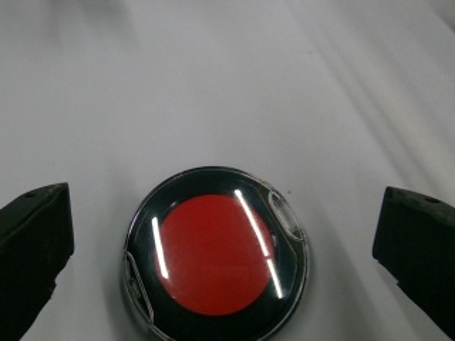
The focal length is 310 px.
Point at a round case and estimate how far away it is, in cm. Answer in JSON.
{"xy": [215, 260], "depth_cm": 10.1}
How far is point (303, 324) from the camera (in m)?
0.099
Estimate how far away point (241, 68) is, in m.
0.144
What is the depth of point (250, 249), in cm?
10.2
